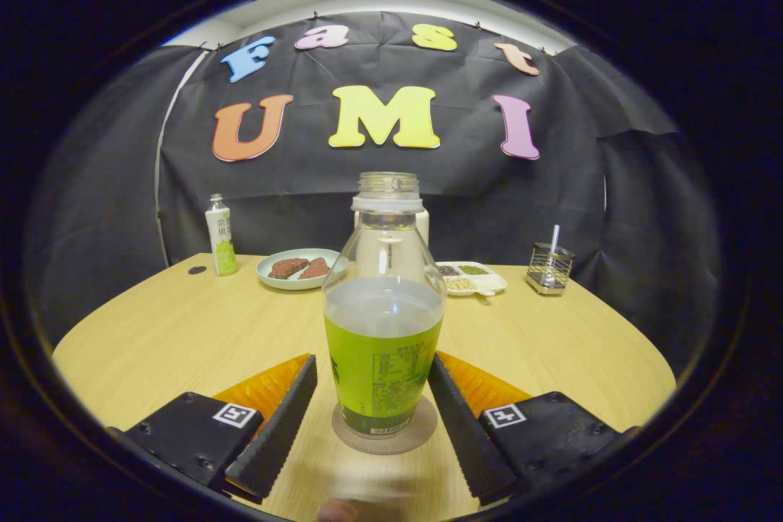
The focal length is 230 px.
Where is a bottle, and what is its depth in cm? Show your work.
Location: (384, 288)
Endpoints: (324, 305), (444, 305)
Size in pixels = 444 - 324 = 120 px
Physical size ≈ 5.7 cm
Distance = focal length × physical size / size in pixels = 230 × 5.7 / 120 = 10.9 cm
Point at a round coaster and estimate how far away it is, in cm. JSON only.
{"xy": [413, 436], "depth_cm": 13.5}
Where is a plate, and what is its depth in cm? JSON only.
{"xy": [291, 283], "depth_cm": 38.8}
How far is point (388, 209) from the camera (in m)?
0.103
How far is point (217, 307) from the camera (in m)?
0.325
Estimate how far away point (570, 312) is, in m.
0.305
